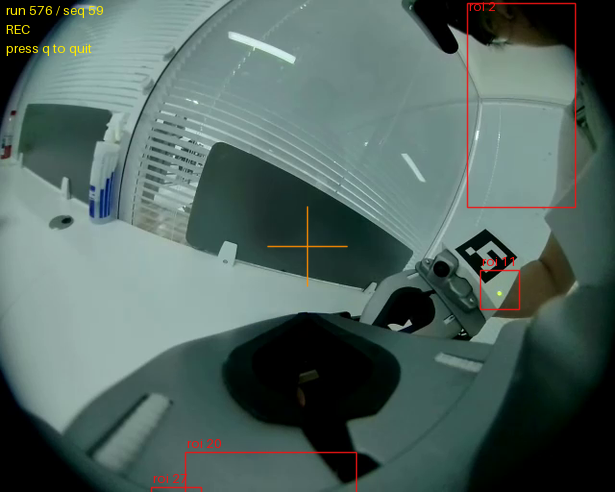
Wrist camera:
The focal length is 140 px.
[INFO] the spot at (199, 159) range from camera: 23.8 cm
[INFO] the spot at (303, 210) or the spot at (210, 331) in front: the spot at (210, 331)
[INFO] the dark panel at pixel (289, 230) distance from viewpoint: 35.2 cm
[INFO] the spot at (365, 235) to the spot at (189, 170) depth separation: 19.7 cm
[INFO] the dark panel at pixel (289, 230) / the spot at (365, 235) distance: 23.8 cm
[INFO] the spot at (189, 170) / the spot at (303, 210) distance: 27.4 cm
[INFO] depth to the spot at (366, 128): 33.5 cm
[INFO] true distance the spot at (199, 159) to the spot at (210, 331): 32.9 cm
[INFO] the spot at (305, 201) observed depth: 33.2 cm
